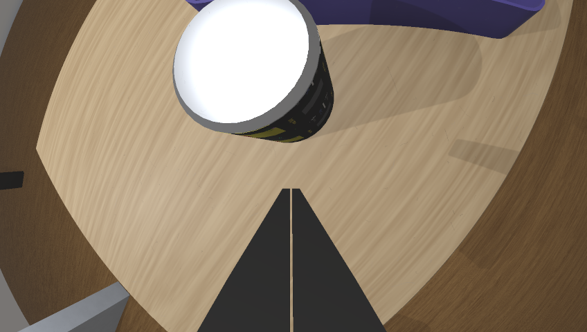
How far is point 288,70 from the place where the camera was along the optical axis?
0.100 meters

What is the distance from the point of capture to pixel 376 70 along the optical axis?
0.196 metres

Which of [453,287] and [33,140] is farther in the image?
[33,140]

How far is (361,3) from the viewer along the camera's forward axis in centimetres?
16.2

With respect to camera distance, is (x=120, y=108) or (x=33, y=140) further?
(x=33, y=140)

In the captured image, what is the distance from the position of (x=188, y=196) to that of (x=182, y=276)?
0.090 metres

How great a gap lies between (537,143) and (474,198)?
99.6 cm

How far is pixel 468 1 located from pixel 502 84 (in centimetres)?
8.6

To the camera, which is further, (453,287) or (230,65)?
(453,287)

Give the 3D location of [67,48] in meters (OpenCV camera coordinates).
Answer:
(-1.634, -0.848, 1.243)

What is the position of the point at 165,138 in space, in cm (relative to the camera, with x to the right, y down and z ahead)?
(-12.9, -2.8, 24.0)

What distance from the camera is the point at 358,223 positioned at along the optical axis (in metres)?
0.205

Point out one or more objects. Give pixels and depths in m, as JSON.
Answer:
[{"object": "can", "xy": [254, 70], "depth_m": 0.103}]

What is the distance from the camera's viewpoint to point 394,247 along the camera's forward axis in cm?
19.9

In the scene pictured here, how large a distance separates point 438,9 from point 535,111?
5.27 inches

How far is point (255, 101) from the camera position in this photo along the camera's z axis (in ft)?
0.339

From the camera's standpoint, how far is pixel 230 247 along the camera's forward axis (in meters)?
0.230

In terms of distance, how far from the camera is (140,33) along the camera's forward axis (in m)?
0.245
